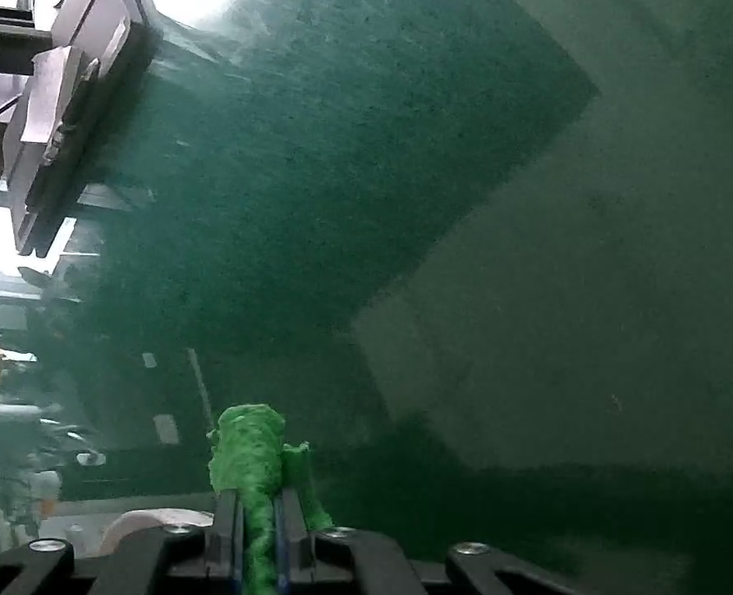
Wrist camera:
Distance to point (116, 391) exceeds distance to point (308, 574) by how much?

~20.7 cm.

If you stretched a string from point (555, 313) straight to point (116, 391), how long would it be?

~24.1 cm.

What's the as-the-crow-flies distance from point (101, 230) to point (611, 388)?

~30.0 cm.

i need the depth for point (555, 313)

~15.1 cm.

